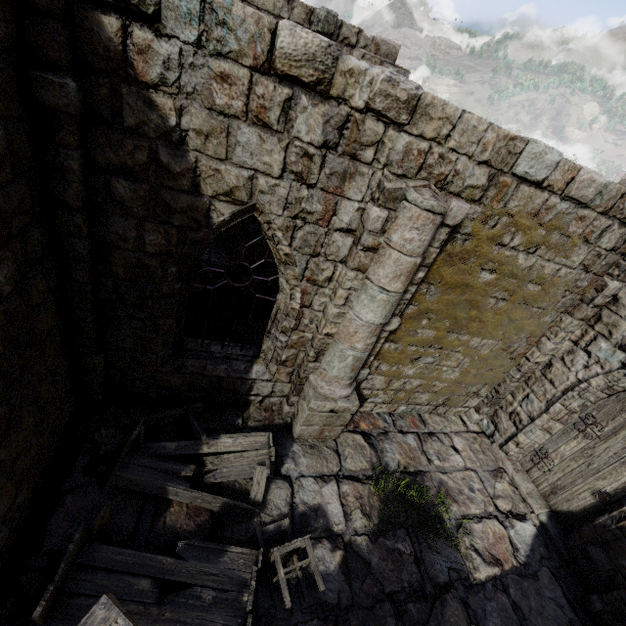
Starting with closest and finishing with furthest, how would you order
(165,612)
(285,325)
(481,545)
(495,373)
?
(165,612)
(285,325)
(481,545)
(495,373)

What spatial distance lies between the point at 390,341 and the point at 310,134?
3.97 metres

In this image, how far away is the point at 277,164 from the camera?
3793 mm

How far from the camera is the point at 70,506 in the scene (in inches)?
174

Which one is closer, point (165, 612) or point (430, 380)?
point (165, 612)

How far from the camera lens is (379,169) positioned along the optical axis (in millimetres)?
4039

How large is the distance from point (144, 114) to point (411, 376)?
21.2 feet

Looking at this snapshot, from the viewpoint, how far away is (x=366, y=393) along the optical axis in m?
7.09

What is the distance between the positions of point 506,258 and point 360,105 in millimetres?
3613

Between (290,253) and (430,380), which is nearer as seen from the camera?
(290,253)

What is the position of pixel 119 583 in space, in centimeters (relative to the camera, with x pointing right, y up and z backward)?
(-233, -326, -377)

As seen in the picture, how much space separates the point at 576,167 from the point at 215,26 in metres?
5.03

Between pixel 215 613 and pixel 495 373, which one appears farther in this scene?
pixel 495 373

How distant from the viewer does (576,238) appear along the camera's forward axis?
17.6 feet

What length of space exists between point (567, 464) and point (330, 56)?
8.69 meters

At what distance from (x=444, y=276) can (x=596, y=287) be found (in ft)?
11.5

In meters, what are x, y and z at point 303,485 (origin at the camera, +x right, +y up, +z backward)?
(-0.17, -3.14, -5.69)

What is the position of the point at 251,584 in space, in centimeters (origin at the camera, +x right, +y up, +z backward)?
(-77, -342, -395)

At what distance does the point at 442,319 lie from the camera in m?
6.01

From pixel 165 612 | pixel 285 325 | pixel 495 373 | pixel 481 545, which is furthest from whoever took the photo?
pixel 495 373

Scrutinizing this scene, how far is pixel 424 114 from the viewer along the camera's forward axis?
3734 mm

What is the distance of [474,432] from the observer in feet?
27.1

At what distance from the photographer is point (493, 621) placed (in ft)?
16.4
